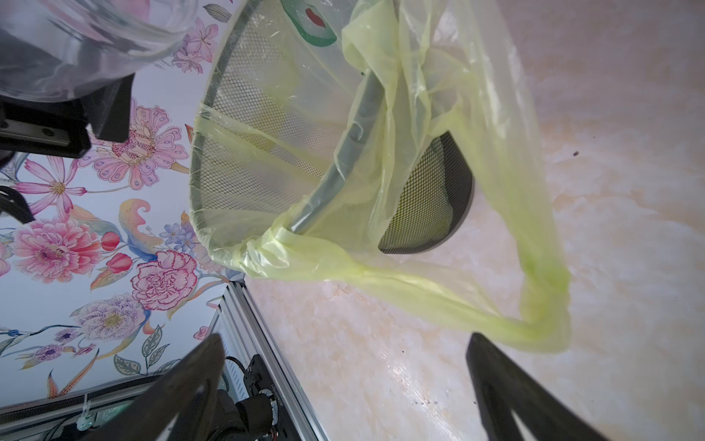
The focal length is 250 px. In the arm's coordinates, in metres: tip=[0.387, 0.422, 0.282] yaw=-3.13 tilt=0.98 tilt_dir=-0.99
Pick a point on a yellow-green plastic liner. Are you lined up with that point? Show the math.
Yellow-green plastic liner: pixel (419, 289)
Going straight down, the gripper lands at: (486, 317)
Error right in the picture ≈ 0.010 m, after correcting for the viewing angle (in raw pixels, the point is left of the landing spot)
Error up in the picture ≈ 0.023 m
Picture right, in the arm's axes = (cos(yaw), sin(yaw)) = (cos(-3.13), sin(-3.13)) = (-1.000, -0.012)
Picture up, in the arm's axes = (-sin(yaw), cos(yaw)) = (0.012, -1.000)
Move = error right × picture right + error up × picture up = 0.010 × (-1.000, -0.012) + 0.023 × (0.012, -1.000) = (-0.010, -0.023) m
New position = tip + move = (0.387, 0.422) + (-0.010, -0.023) = (0.377, 0.399) m
Distance to move = √((-0.010)² + (-0.023)²) = 0.025 m
Lined up (within 0.02 m)? 0.025 ≥ 0.02, so no
